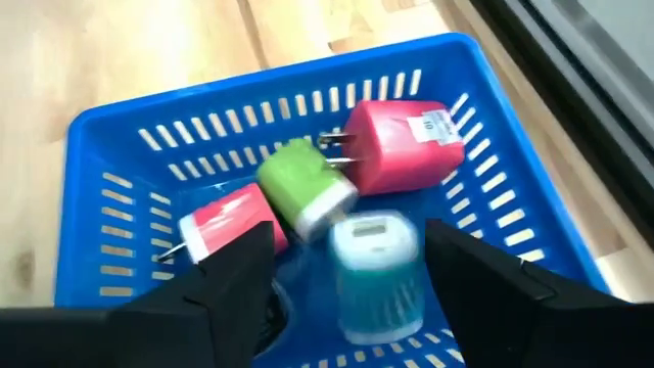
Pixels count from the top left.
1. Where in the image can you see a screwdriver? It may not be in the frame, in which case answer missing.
missing
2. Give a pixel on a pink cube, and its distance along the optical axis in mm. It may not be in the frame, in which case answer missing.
(402, 146), 127 mm
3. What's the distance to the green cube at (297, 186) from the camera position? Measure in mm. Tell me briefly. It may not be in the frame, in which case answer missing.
Around 136 mm.
